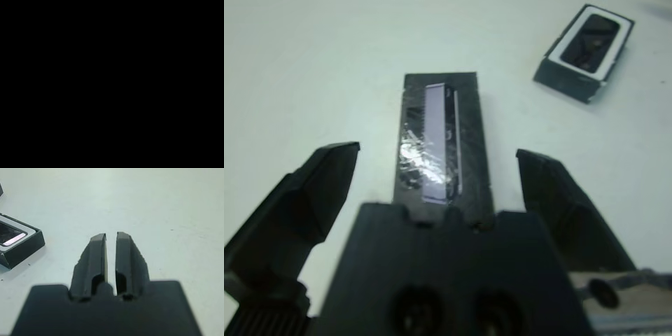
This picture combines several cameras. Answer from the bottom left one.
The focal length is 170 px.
estimated 3D distance, the spot at pixel (19,251) to the spot at pixel (206,331): 19 centimeters
estimated 3D distance, the spot at pixel (180,201) to the spot at pixel (191,177): 21 centimeters
estimated 3D distance, the spot at pixel (26,197) to the spot at pixel (23,188): 5 centimeters
measured depth of the spot at pixel (180,201): 35 centimeters
the spot at pixel (26,197) observed depth: 32 centimeters
